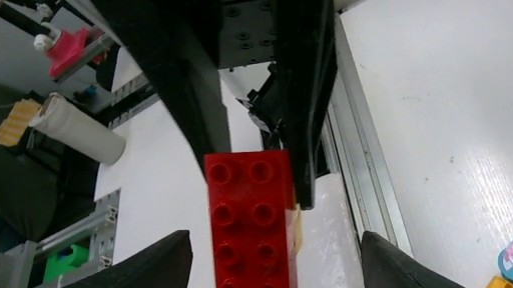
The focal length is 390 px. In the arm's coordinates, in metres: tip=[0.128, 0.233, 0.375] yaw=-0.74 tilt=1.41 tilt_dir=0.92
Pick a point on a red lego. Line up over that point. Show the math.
Red lego: pixel (251, 196)
Where the gripper would land: (279, 242)
Error right in the picture: about -0.005 m
Error up in the picture: about 0.016 m
Picture right, in the arm's axes = (cos(yaw), sin(yaw)) = (cos(-0.74), sin(-0.74)) = (0.738, -0.674)
Picture up, in the arm's axes = (-sin(yaw), cos(yaw)) = (0.674, 0.738)
Move = error right * picture right + error up * picture up = -0.005 * (0.738, -0.674) + 0.016 * (0.674, 0.738) = (0.007, 0.015) m
New position = tip + move = (0.128, 0.233) + (0.007, 0.015) = (0.135, 0.248) m
Distance to move = sqrt(0.007^2 + 0.015^2) = 0.017 m
Lined up to begin with (within 0.02 m)? 0.017 < 0.02, so yes
